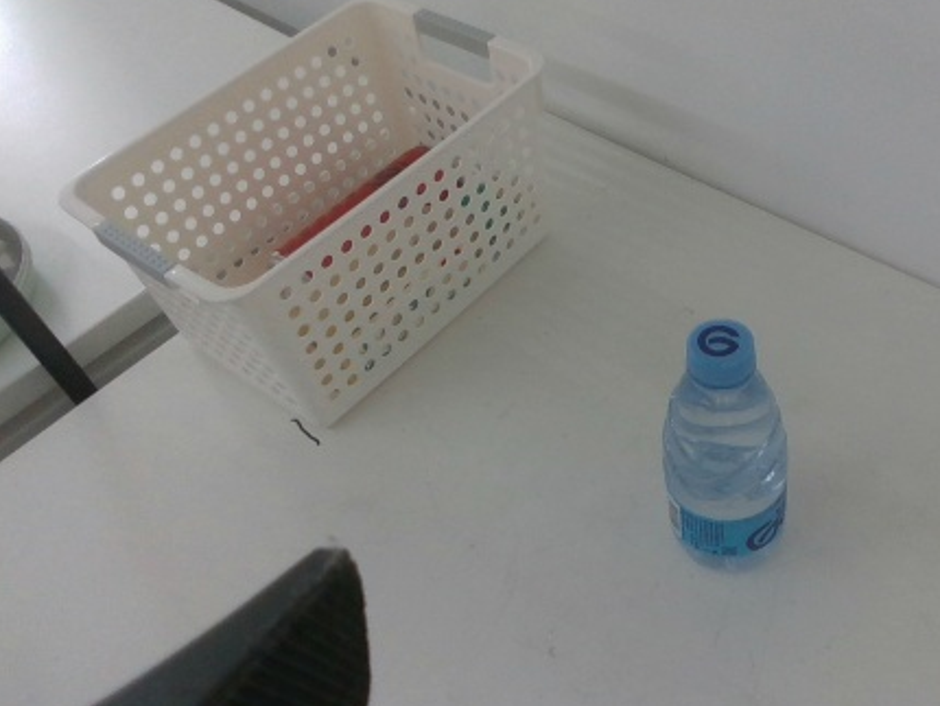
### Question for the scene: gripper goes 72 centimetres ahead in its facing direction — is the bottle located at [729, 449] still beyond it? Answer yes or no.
no

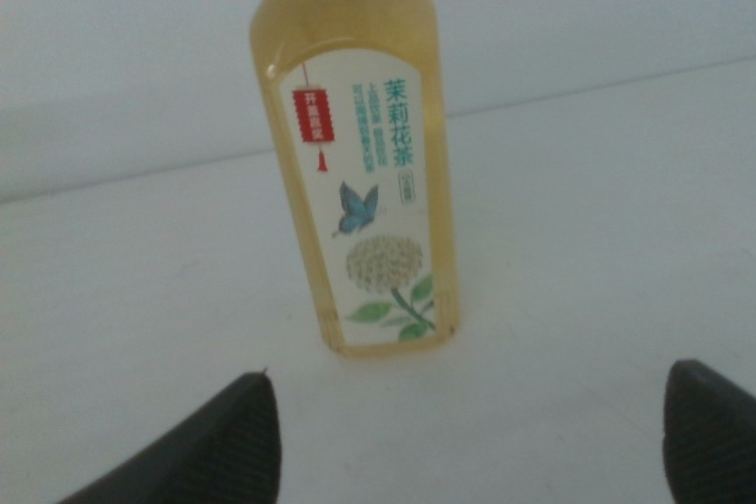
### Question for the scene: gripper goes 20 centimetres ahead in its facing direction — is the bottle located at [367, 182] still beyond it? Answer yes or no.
no

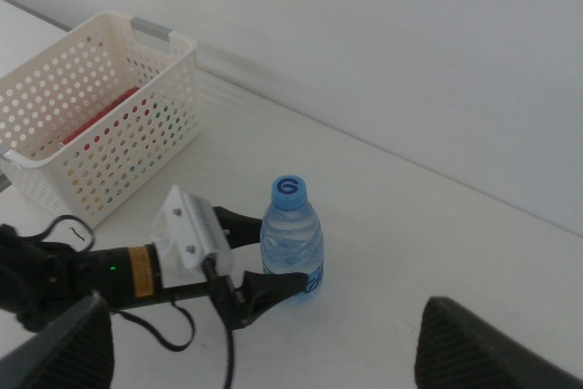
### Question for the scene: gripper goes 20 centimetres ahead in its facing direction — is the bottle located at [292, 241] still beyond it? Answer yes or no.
yes

